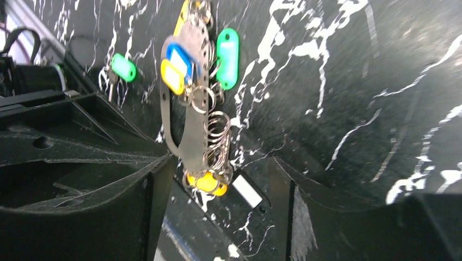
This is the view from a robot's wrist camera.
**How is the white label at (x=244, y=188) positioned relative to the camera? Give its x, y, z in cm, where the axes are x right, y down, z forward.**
(1.2, 5.1, 21.7)

